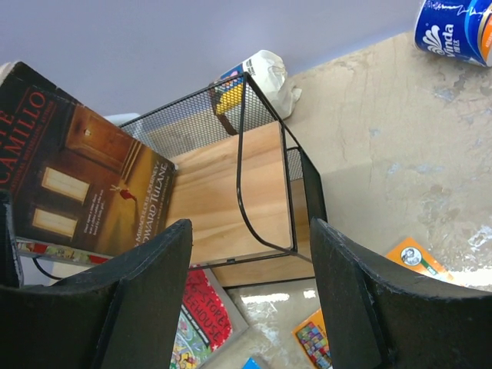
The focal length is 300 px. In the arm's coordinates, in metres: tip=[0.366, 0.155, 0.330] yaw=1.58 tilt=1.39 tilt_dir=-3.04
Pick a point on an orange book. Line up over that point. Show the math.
Orange book: at (409, 254)
Where the gripper would land: (366, 301)
Offset right in the image ≈ 0.063 m
Offset up in the image ≈ 0.047 m
Image right, in the arm's axes = (cos(yaw), sin(yaw)) = (cos(1.58), sin(1.58)) = (-0.009, 1.000)
Image up, in the arm's axes = (-sin(yaw), cos(yaw)) = (-1.000, -0.009)
Move = offset right × image right + offset up × image up = 0.063 × (-0.009, 1.000) + 0.047 × (-1.000, -0.009) = (-0.048, 0.063) m
New position = tip + move = (0.366, 0.155) + (-0.048, 0.063) = (0.318, 0.218) m
Length of the move = √((-0.048)² + 0.063²) = 0.079 m
Already lined up (within 0.02 m)? 0.079 ≥ 0.02, so no
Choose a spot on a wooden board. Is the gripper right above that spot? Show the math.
Wooden board: at (204, 197)
Where the gripper would land: (366, 301)
Offset right in the image ≈ -0.137 m
Offset up in the image ≈ 0.106 m
Image right, in the arm's axes = (cos(yaw), sin(yaw)) = (cos(1.58), sin(1.58)) = (-0.009, 1.000)
Image up, in the arm's axes = (-sin(yaw), cos(yaw)) = (-1.000, -0.009)
Move = offset right × image right + offset up × image up = -0.137 × (-0.009, 1.000) + 0.106 × (-1.000, -0.009) = (-0.105, -0.138) m
New position = tip + move = (0.366, 0.155) + (-0.105, -0.138) = (0.261, 0.017) m
Length of the move = √((-0.105)² + (-0.138)²) = 0.173 m
Lined up (within 0.02 m)? 0.173 ≥ 0.02, so no
